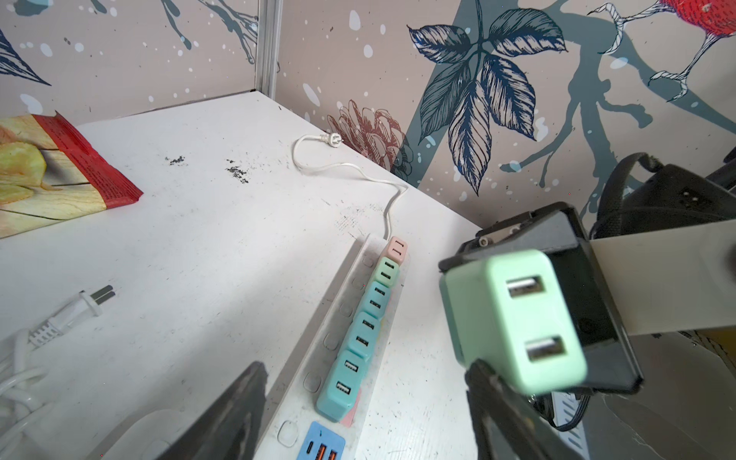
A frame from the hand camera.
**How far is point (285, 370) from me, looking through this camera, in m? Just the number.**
0.278

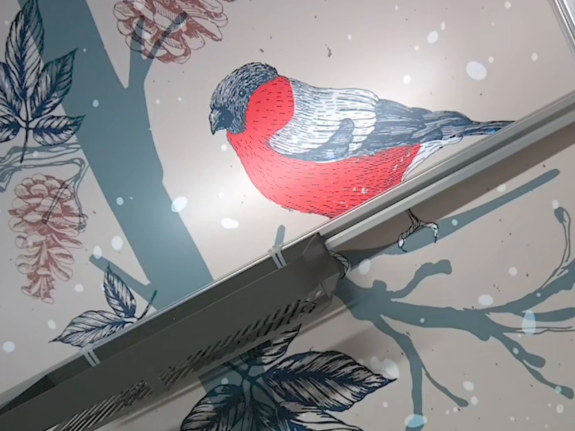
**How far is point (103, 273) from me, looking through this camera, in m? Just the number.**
0.772

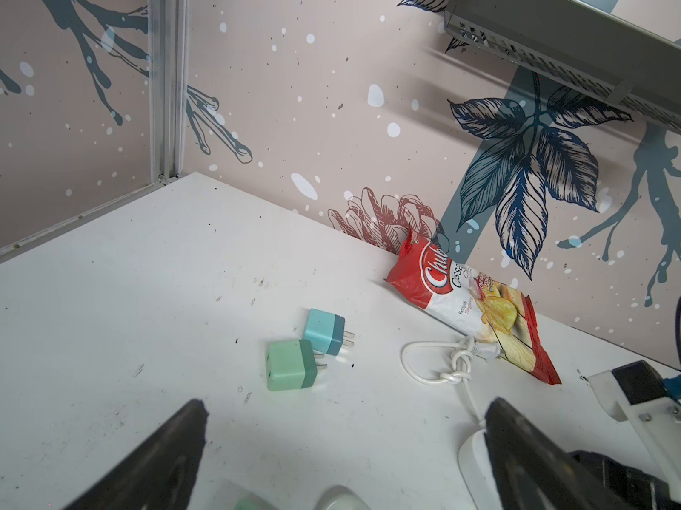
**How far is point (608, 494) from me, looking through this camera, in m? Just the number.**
0.061

